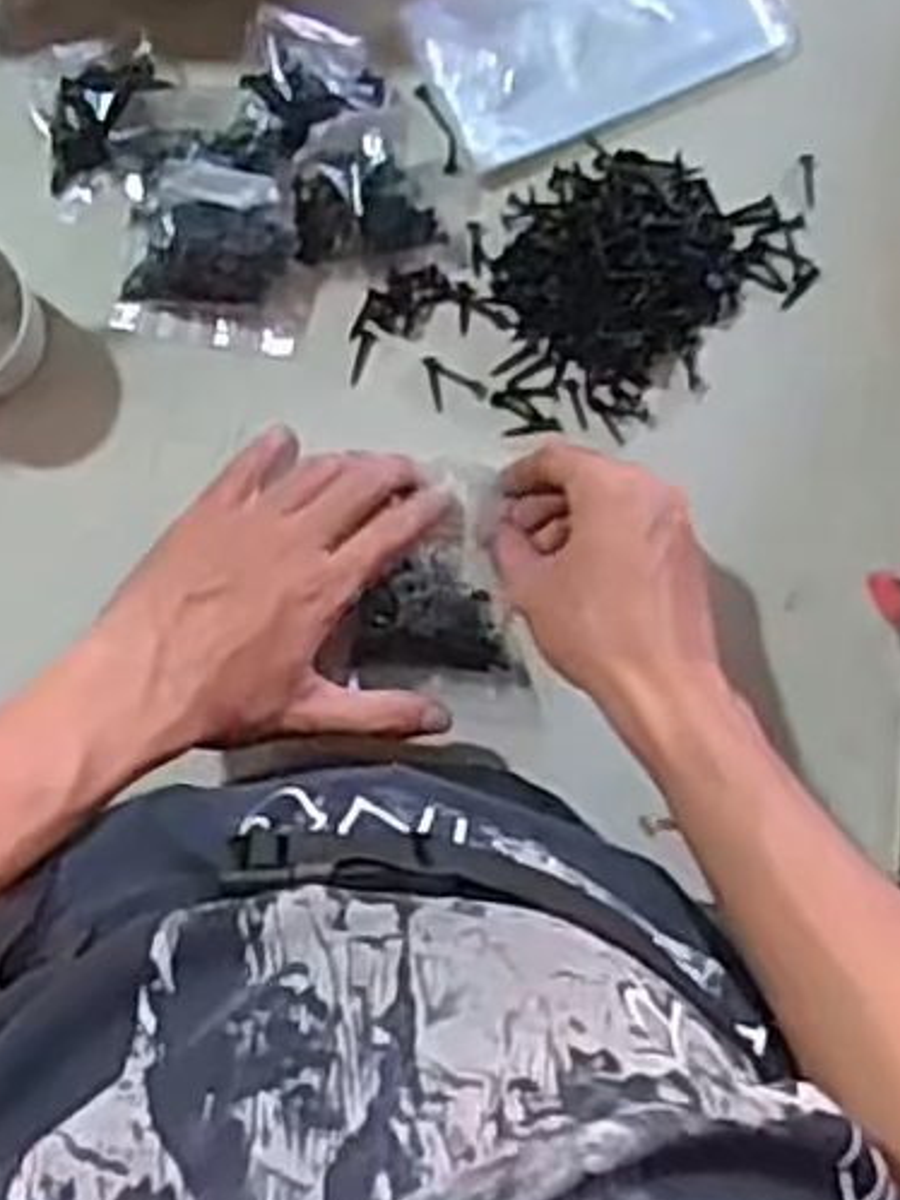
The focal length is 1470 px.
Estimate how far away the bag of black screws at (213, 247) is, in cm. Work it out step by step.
Edge pixels: (132, 240), (316, 281)
Real size ≈ 7.8 cm
Apparent size = √((316 − 132)² + (281 − 240)²) = 189 px
Depth = focal length × real size / apparent size = 1470 × 7.8 / 189 = 60.7 cm
